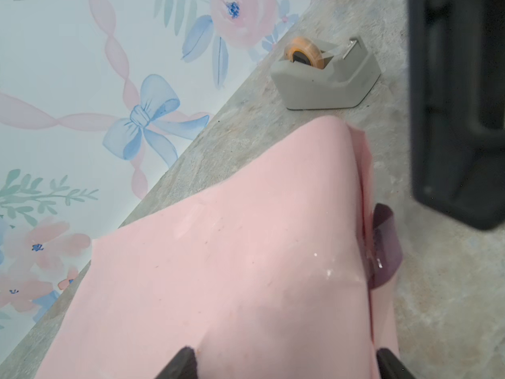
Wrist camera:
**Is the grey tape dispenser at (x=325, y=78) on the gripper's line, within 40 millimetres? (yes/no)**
No.

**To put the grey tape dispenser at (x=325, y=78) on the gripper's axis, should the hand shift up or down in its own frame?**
Up.

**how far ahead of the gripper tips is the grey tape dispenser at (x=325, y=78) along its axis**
23.7 centimetres.

